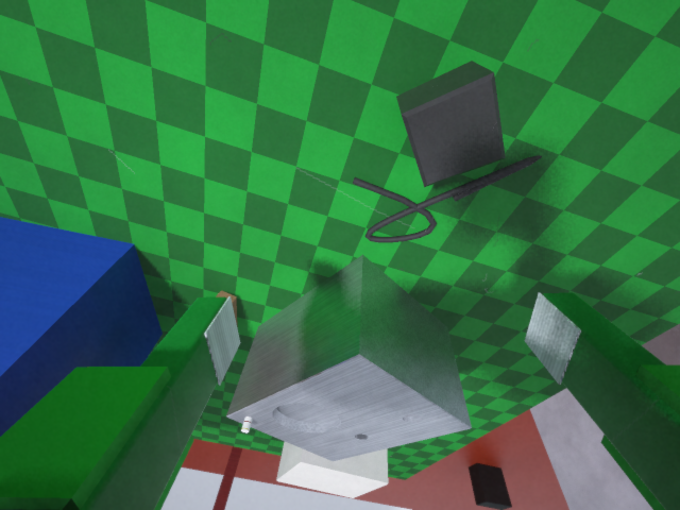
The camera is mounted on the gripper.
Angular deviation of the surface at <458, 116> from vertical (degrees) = 90
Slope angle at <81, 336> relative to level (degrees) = 90
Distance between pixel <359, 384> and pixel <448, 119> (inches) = 4.6
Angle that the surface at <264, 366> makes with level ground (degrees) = 90
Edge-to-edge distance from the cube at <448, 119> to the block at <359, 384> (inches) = 2.5
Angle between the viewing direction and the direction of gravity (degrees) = 40
